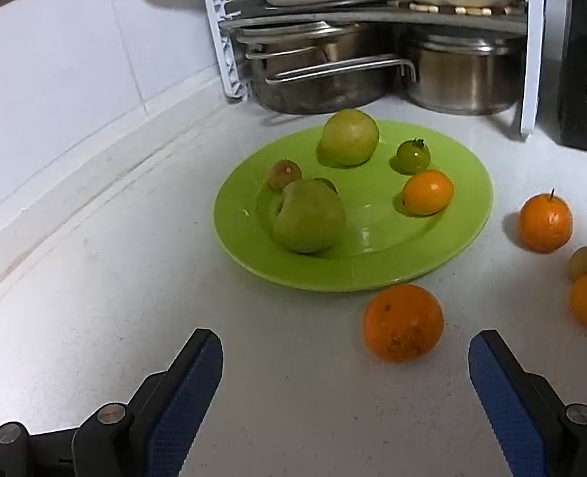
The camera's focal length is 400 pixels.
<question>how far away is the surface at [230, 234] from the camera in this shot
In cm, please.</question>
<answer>Approx. 28.8cm.</answer>
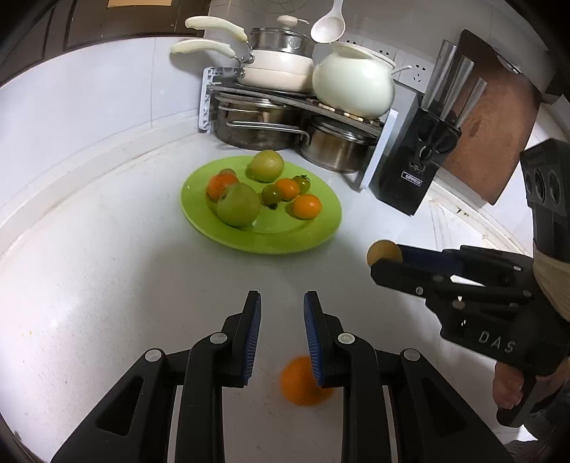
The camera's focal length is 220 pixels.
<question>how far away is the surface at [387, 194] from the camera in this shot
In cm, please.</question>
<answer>Approx. 37.5cm.</answer>
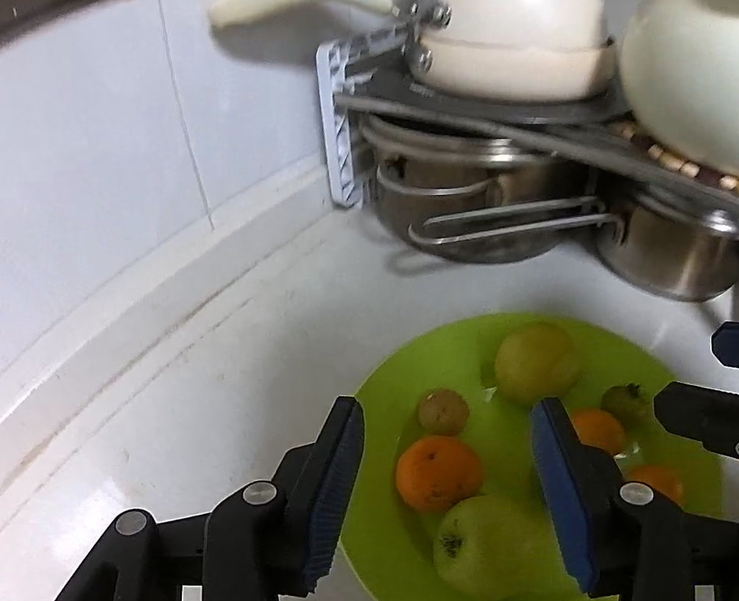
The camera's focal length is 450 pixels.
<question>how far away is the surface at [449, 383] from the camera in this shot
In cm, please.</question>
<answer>Approx. 27.3cm.</answer>
